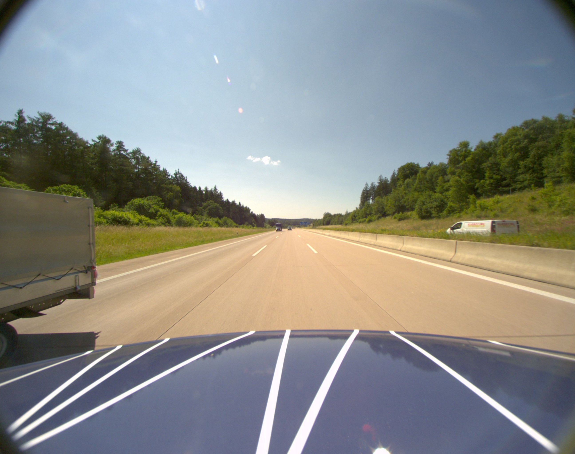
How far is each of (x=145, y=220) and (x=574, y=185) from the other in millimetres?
60118

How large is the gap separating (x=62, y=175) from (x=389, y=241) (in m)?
68.0

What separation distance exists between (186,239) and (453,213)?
51211 millimetres

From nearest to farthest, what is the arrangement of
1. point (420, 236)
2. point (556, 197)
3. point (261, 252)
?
point (420, 236) → point (261, 252) → point (556, 197)

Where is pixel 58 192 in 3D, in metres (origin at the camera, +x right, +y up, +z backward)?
(-33.57, 5.31, -29.42)

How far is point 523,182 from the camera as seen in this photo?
4059cm

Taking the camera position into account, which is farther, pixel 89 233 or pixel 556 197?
pixel 556 197

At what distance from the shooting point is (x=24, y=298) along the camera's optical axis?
8.01 feet

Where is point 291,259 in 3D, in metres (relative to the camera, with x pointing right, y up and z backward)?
(0.14, -1.51, -9.97)

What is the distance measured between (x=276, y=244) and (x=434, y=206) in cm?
4661

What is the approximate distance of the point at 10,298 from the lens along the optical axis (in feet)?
7.68

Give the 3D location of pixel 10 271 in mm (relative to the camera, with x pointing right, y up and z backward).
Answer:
(-3251, -493, -2356)

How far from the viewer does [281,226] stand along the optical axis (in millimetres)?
76928

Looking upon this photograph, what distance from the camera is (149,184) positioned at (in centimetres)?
6714

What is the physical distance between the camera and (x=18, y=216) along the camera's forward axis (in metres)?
2.43

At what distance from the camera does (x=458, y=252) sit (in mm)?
7453

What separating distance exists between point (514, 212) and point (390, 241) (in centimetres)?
3417

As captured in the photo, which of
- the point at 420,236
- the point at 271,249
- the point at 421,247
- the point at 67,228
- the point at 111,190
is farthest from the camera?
the point at 111,190

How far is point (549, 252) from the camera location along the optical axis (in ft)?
16.8

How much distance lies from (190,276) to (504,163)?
6489 centimetres

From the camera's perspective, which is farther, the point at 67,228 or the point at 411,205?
the point at 411,205

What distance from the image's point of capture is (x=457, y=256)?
295 inches

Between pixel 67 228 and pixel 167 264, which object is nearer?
pixel 67 228
